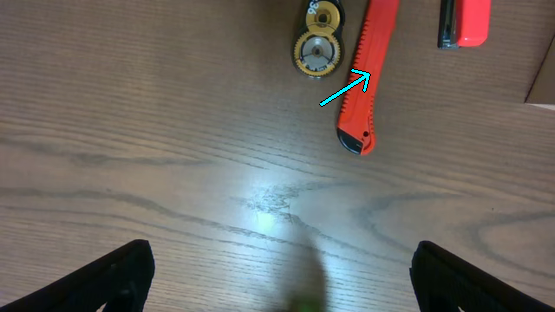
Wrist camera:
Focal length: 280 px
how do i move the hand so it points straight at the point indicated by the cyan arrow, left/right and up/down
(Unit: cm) 8.0 cm to the right, 2.8 cm up
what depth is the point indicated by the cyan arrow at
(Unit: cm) About 24.8 cm
